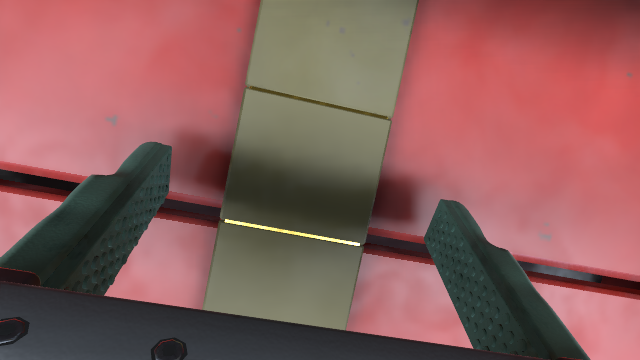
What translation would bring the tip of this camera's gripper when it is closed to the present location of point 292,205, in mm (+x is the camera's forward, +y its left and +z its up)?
(9, 6, -4)

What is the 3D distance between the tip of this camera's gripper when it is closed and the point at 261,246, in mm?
30

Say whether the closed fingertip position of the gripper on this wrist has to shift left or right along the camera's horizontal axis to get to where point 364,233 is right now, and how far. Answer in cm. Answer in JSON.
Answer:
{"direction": "right", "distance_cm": 2.4}

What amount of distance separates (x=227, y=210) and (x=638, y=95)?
191 millimetres

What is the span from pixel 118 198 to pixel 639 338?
241 mm

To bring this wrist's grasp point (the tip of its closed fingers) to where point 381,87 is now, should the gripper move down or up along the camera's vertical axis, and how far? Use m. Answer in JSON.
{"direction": "up", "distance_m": 0.043}

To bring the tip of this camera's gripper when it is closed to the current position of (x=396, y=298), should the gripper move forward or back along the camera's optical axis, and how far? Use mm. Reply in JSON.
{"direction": "forward", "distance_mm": 27}

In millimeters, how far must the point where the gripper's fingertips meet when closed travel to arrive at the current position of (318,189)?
10

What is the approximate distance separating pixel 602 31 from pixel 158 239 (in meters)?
0.213

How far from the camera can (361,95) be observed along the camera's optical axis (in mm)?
160

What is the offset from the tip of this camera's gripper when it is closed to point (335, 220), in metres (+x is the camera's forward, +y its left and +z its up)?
(0.011, -0.011, -0.011)

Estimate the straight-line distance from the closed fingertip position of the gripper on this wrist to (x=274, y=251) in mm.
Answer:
29

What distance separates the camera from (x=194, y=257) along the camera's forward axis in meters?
0.167

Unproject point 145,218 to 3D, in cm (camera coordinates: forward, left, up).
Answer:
(12.3, 5.4, -1.2)

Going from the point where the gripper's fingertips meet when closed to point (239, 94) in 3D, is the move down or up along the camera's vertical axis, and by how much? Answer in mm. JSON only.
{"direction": "up", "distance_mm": 41}

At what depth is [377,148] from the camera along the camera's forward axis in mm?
163

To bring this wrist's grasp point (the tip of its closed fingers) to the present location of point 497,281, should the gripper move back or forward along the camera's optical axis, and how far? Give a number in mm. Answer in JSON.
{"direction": "back", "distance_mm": 40}

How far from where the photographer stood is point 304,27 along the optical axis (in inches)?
6.08

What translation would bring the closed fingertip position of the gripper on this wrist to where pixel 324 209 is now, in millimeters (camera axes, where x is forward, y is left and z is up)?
(10, -7, -6)

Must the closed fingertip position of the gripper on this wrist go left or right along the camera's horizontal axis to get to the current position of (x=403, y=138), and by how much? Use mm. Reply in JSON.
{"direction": "right", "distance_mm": 41}
